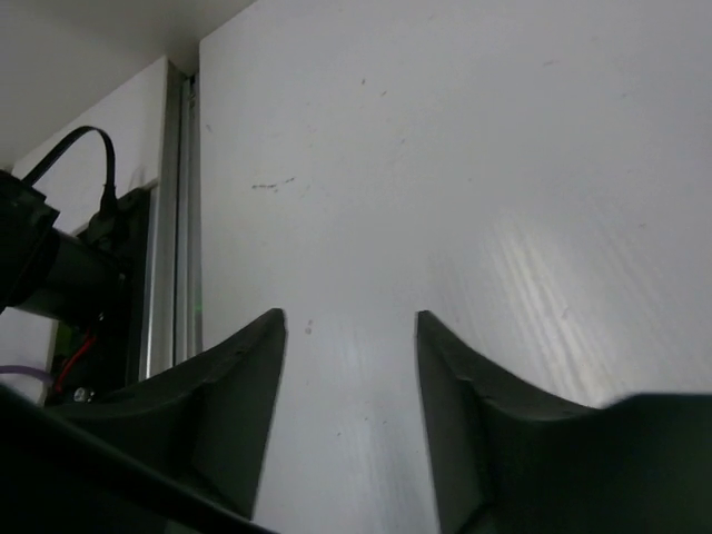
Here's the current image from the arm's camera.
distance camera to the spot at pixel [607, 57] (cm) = 24.0
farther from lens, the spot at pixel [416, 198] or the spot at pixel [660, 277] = spot at pixel [416, 198]
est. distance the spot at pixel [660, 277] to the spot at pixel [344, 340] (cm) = 15.4
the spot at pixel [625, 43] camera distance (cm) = 23.8
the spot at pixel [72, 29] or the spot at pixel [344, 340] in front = spot at pixel [344, 340]
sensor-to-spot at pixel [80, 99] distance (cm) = 51.5
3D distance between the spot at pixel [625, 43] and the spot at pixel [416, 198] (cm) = 14.2
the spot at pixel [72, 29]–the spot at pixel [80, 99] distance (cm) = 8.9
